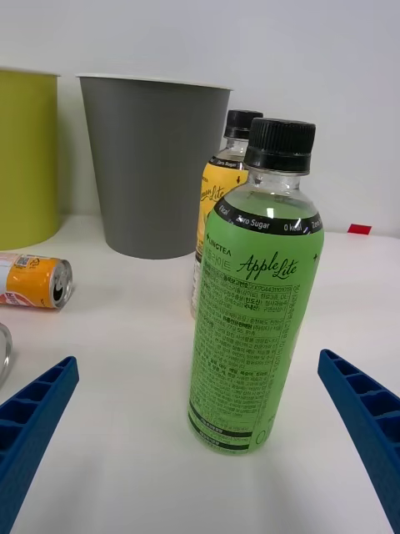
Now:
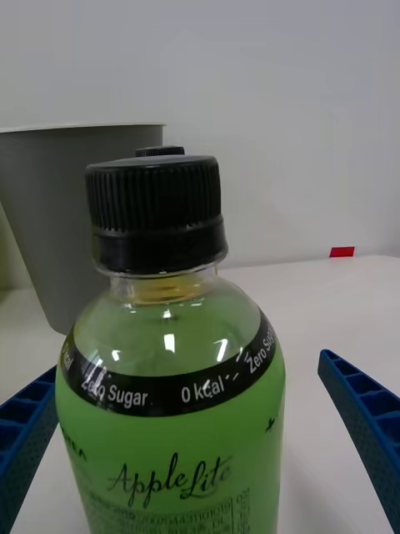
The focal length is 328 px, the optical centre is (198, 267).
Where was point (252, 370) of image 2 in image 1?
[313, 227]
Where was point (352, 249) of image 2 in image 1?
[369, 228]
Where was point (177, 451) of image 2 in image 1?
[278, 251]
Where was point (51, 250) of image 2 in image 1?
[126, 181]
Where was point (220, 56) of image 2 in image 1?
[288, 32]
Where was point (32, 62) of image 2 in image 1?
[124, 14]
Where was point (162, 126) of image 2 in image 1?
[230, 90]
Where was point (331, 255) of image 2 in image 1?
[349, 231]
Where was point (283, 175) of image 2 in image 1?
[322, 151]
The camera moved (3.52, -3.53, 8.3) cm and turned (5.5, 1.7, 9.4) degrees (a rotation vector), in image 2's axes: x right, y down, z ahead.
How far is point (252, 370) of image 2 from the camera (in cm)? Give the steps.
Match in image 1: (313, 227)
Lens distortion: small
With the camera's turn undone = (313, 227) rotated by (-5.5, -1.7, -9.4) degrees = (296, 242)
Shift in y = 242 − 370 = -128 px
Pixels from centre = 242 − 267 = -25 px
Depth = (focal length × move down − pixels from centre × move ahead) / shift = (328 × (-3.53) − (-25) × 8.3) / (-128) = (-1157.84 − (-207.5)) / (-128) = -950.34 / (-128) = 7.4 cm
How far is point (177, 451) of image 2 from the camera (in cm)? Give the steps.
Match in image 1: (278, 251)
Lens distortion: small
With the camera's turn undone = (278, 251) rotated by (-5.5, -1.7, -9.4) degrees = (267, 270)
Shift in y = 270 − 451 = -181 px
Pixels from centre = 270 − 267 = 3 px
Depth = (focal length × move down − pixels from centre × move ahead) / shift = (328 × (-3.53) − 3 × 8.3) / (-181) = (-1157.84 − 24.9) / (-181) = -1182.74 / (-181) = 6.5 cm
